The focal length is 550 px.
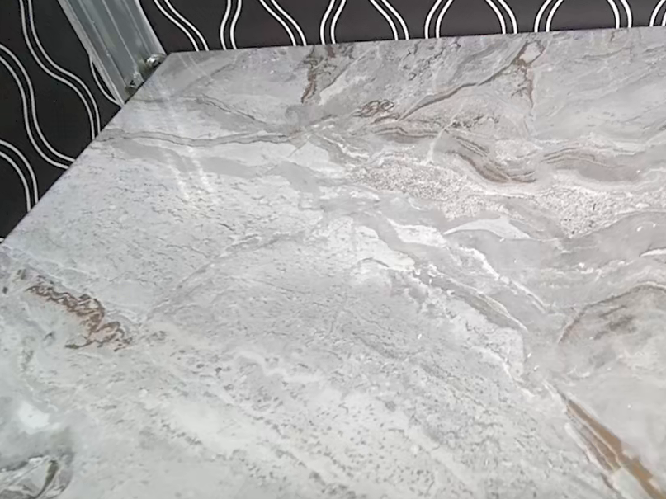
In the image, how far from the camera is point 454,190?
10.49 inches

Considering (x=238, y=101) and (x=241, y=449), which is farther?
(x=238, y=101)

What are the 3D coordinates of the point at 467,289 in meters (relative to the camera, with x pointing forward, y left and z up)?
(0.218, -0.055, -0.015)

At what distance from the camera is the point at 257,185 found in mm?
310

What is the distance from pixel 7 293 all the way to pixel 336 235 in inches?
5.98

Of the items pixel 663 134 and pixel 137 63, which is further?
pixel 137 63

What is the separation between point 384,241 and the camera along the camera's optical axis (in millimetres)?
252

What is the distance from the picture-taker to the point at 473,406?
0.589ft

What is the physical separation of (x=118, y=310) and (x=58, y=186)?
0.409 feet

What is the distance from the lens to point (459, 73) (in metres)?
0.353

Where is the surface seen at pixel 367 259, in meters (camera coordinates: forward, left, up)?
(0.247, -0.017, -0.004)

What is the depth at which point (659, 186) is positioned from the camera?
23.2 centimetres

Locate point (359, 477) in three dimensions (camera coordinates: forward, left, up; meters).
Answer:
(0.173, -0.009, -0.068)

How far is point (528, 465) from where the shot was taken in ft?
0.520

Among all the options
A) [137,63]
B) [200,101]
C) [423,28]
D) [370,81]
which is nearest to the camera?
[370,81]

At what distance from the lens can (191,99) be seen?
1.322ft

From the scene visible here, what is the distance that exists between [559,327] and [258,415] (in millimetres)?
113

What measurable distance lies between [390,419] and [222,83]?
0.289 meters

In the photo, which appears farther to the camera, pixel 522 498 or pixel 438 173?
pixel 438 173

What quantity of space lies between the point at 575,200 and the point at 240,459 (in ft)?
0.567

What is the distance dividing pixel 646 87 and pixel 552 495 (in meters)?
0.239

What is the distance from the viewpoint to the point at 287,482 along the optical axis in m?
0.179

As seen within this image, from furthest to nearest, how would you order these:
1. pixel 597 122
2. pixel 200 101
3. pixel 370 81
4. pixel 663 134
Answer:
pixel 200 101, pixel 370 81, pixel 597 122, pixel 663 134
